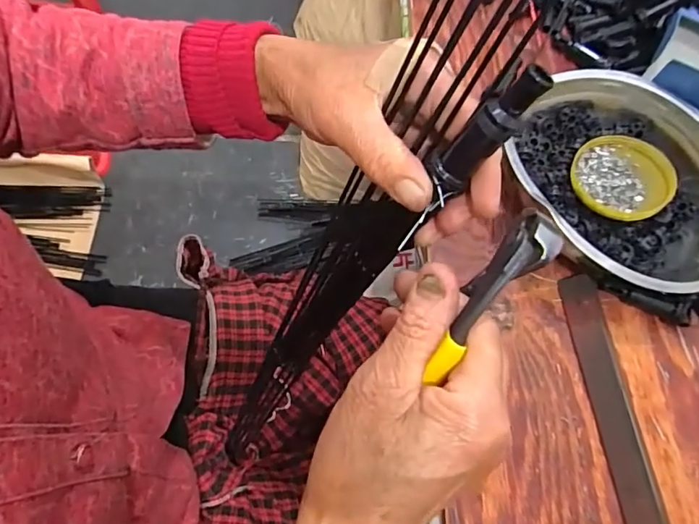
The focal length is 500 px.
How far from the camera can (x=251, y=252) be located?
4.058ft

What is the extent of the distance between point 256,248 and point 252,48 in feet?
3.236

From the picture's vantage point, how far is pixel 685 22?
0.475 metres

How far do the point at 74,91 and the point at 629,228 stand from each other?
0.447 m

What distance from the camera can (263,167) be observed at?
1371 millimetres

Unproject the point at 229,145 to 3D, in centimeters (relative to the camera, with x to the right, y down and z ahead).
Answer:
(-34.1, -33.3, 141.8)

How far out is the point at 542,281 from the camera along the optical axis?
1.422 feet

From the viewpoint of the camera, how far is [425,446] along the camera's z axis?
0.190m

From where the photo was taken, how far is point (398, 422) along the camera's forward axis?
0.196 meters

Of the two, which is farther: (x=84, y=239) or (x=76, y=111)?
(x=84, y=239)

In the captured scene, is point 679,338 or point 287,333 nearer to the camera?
point 287,333

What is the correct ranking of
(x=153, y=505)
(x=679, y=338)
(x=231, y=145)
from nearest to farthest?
(x=153, y=505) → (x=679, y=338) → (x=231, y=145)

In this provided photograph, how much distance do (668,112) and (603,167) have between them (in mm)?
80

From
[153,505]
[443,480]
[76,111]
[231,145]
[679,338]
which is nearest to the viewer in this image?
[443,480]

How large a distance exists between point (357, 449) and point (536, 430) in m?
0.247

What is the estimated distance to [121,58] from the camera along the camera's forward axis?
0.290 metres

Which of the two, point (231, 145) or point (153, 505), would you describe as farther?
point (231, 145)

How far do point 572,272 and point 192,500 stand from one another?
0.391 meters

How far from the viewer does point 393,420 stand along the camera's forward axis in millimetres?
196

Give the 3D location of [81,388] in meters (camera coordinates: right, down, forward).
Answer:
(-0.157, 0.074, 0.292)

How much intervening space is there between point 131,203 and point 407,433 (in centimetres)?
123.2

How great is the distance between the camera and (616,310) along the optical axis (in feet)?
1.421

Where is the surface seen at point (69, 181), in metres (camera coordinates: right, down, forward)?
(-0.692, -0.200, 1.231)
